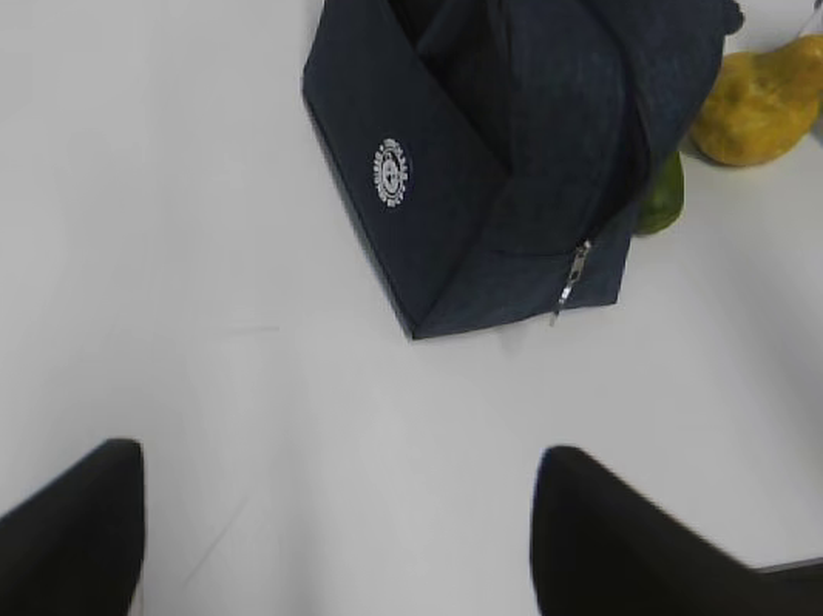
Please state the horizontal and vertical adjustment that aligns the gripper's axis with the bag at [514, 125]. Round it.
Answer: 4 centimetres right / 4 centimetres up
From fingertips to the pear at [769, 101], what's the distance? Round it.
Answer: 25 centimetres
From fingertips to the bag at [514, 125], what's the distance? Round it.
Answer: 11 centimetres
